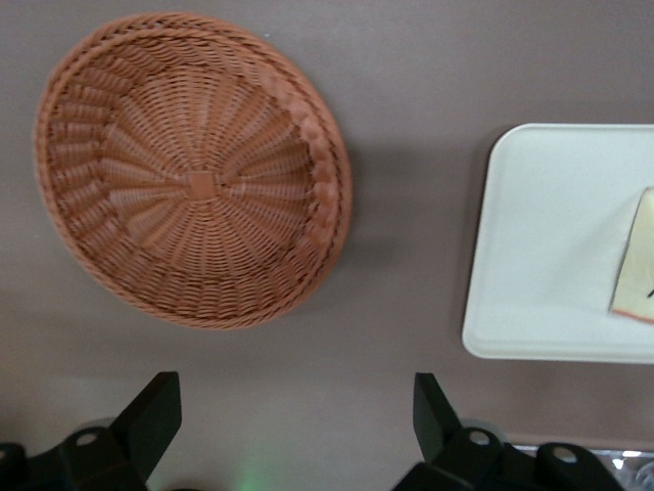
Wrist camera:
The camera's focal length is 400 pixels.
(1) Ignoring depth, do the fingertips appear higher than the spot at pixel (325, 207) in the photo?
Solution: no
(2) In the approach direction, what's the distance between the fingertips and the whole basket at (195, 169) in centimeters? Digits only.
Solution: 24.7
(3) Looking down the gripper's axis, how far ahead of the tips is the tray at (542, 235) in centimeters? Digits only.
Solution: 25.7
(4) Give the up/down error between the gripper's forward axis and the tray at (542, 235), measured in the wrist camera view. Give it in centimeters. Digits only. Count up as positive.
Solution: 2.6
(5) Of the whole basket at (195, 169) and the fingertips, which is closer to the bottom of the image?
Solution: the fingertips
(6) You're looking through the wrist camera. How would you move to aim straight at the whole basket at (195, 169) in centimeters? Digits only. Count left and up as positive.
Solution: [11.9, 9.4]
